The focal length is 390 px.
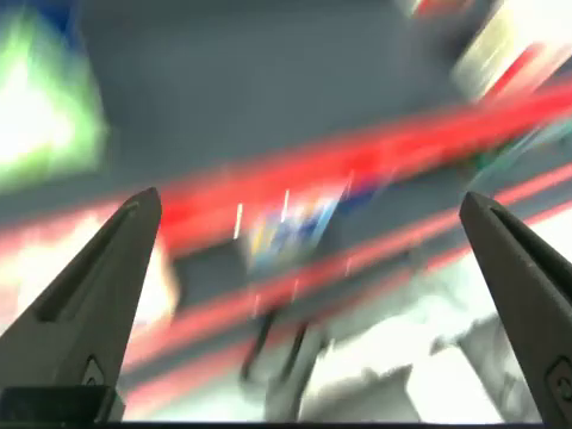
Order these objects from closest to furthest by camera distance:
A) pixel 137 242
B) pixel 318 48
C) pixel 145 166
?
pixel 137 242 → pixel 145 166 → pixel 318 48

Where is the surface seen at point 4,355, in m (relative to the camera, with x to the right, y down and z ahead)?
(-0.049, 0.025, 0.068)

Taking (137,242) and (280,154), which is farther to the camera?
(280,154)

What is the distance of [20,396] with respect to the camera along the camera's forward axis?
0.06m

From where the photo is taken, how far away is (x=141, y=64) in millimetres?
293

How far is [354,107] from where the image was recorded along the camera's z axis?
30.6 centimetres

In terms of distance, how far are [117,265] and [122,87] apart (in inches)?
9.08

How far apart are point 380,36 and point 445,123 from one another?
9.4cm

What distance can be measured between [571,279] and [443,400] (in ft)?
0.93

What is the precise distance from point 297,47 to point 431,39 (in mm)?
123

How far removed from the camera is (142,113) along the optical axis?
0.908ft

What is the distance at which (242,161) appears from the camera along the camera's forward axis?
27.4 cm

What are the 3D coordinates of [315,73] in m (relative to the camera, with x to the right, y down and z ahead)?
(0.023, -0.112, 0.313)

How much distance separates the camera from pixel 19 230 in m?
0.24

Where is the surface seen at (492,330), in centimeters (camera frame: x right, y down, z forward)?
(19.8, 11.2, 37.6)

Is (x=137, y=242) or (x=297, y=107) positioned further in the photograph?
(x=297, y=107)

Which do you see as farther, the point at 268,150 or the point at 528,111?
the point at 528,111

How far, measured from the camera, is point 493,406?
0.34m

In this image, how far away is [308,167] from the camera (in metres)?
0.29

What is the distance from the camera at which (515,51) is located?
33.3cm

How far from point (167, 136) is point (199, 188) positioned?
44 millimetres

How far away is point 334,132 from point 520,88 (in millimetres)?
192

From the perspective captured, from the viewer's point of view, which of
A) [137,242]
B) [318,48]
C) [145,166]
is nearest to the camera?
[137,242]
